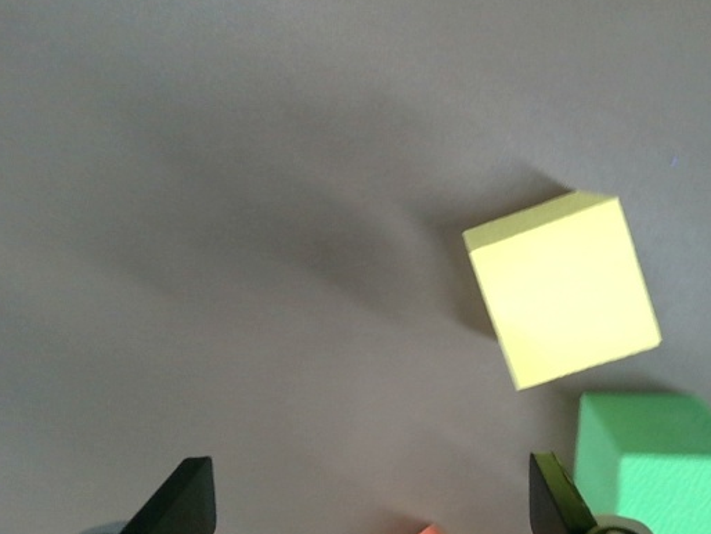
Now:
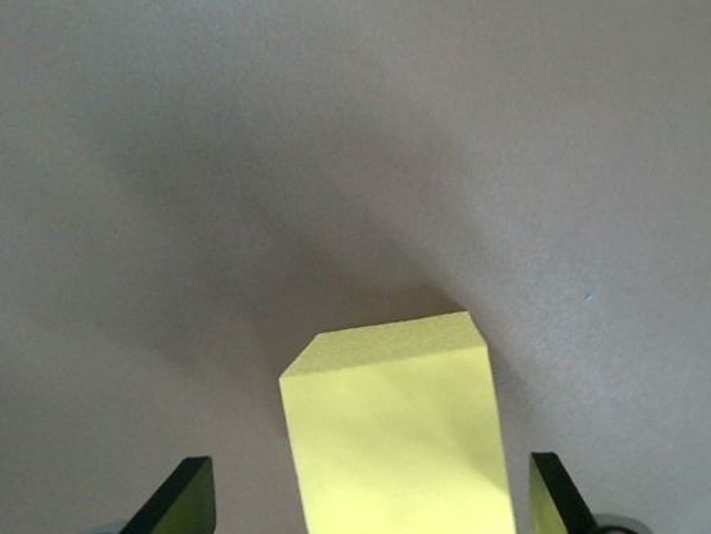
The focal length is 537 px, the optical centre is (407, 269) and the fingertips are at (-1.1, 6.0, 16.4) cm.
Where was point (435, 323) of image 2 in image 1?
[562, 199]
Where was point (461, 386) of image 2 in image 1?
[601, 232]
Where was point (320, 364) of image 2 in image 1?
[488, 240]
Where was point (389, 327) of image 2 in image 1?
[526, 210]
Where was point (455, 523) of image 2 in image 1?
[613, 332]
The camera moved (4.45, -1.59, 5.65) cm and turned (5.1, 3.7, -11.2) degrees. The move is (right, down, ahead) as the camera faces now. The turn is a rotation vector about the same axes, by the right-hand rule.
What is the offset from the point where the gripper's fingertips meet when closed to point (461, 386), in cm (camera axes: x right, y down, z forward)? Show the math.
In image 1: (601, 232)
Lens distortion: small
Corrected for the turn = (601, 232) rotated by (-5.1, -3.7, 11.2) degrees = (562, 314)
Shift in x = 562 - 461 = 101 px
Pixels from centre = 562 - 407 = 155 px
Depth = (focal length * move right - pixels from centre * move ahead) / shift = (537 * 4.45 - 155 * 5.65) / 101 = (2389.65 - 875.75) / 101 = 1513.9 / 101 = 15.0 cm
Right of the camera = (x - centre x) * depth / focal length = (461 - 407) * 15.0 / 537 = 1.5 cm
Down from the camera = (y - centre y) * depth / focal length = (386 - 269) * 15.0 / 537 = 3.3 cm
Offset = (right, down, depth) - fingertips = (1.5, 3.3, 15.0) - (-1.1, 6.0, 16.4) = (2.6, -2.7, -1.4) cm
Between the fingers? no
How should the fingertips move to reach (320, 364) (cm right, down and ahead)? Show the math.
In image 1: (488, 240)
Lens distortion: small
Corrected for the turn = (488, 240) rotated by (-5.1, -3.7, 11.2) degrees = (452, 300)
Shift in x = 452 - 320 = 132 px
Pixels from centre = 452 - 407 = 45 px
Depth = (focal length * move right - pixels from centre * move ahead) / shift = (537 * 4.45 - 45 * 5.65) / 132 = (2389.65 - 254.25) / 132 = 2135.4 / 132 = 16.2 cm
Right of the camera = (x - centre x) * depth / focal length = (320 - 407) * 16.2 / 537 = -2.6 cm
Down from the camera = (y - centre y) * depth / focal length = (364 - 269) * 16.2 / 537 = 2.9 cm
Offset = (right, down, depth) - fingertips = (-2.6, 2.9, 16.2) - (-1.1, 6.0, 16.4) = (-1.5, -3.1, -0.2) cm
Between the fingers? no
